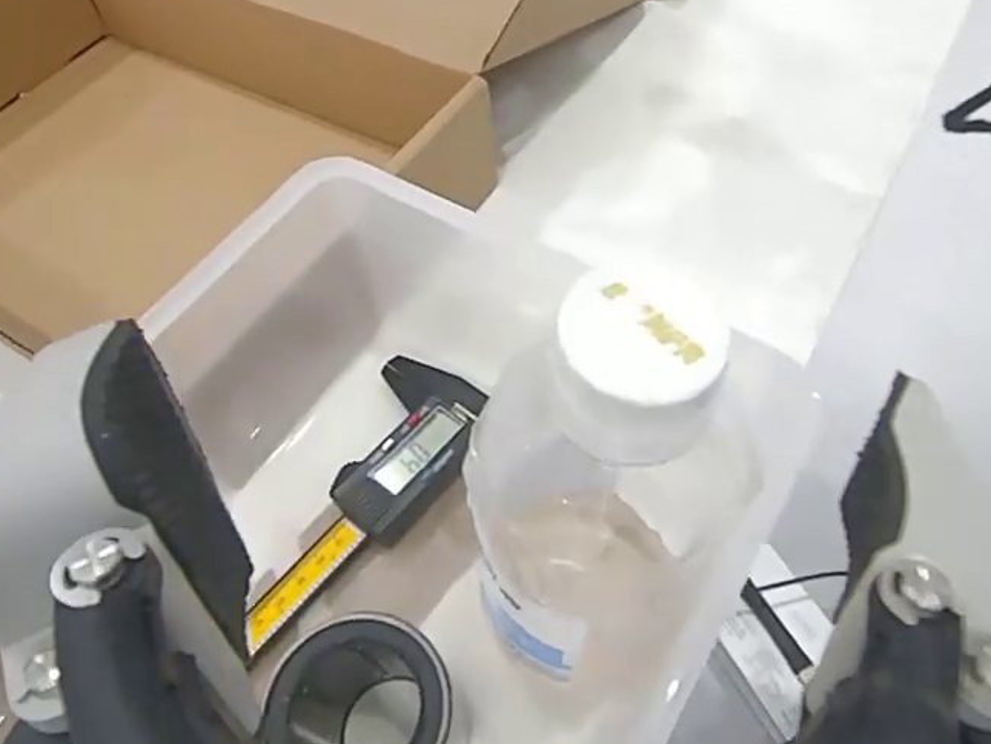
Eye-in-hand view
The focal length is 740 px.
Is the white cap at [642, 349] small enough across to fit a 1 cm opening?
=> Nope
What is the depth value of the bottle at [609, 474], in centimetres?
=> ~13.9 cm
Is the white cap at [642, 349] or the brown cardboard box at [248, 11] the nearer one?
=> The white cap
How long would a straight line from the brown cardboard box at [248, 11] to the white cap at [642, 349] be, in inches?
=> ~15.3 in
